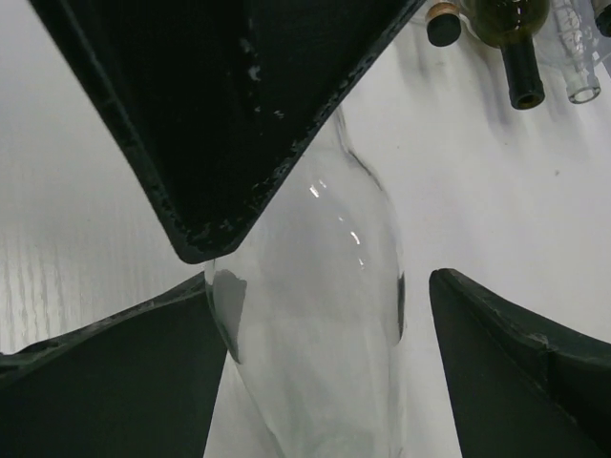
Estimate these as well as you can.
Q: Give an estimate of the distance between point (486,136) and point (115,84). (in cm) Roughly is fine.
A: 39 cm
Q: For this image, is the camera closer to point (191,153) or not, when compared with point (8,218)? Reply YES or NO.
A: YES
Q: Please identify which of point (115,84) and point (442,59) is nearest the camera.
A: point (115,84)
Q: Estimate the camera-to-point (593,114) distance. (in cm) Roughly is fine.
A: 45 cm
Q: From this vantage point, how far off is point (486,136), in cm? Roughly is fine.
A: 39 cm
